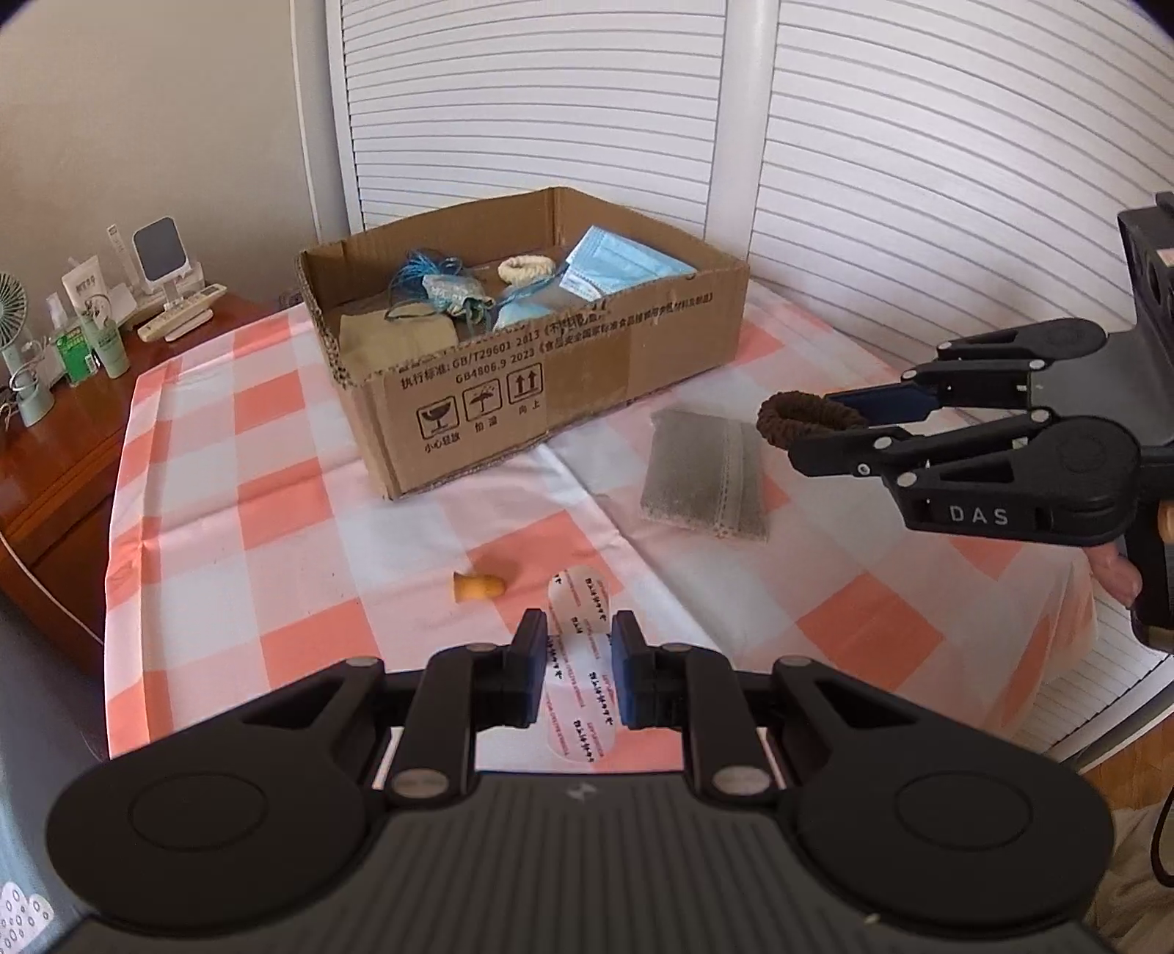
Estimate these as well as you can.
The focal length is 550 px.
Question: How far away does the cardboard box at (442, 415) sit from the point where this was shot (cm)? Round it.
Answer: 26

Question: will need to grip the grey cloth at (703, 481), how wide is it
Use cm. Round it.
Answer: 6

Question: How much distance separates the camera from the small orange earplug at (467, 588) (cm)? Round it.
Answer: 24

